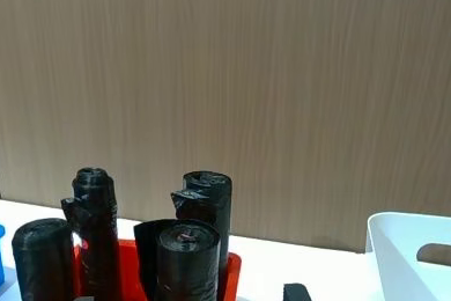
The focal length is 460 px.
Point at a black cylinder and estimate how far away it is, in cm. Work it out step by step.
Location: (41, 243)
Edges: (20, 288), (73, 282)
Apparent span = √((73 − 20)² + (288 − 282)²) = 53 px
Physical span ≈ 3.9 cm
Distance = focal length × physical span / apparent span = 460 × 3.9 / 53 = 33.8 cm
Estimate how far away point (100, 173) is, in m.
0.449
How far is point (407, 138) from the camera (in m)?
0.537
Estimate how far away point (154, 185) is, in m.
0.668
